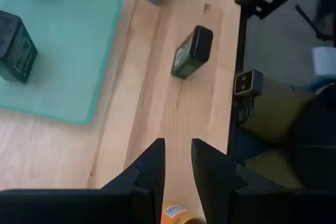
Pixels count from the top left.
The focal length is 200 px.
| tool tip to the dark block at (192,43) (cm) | 23.9 |
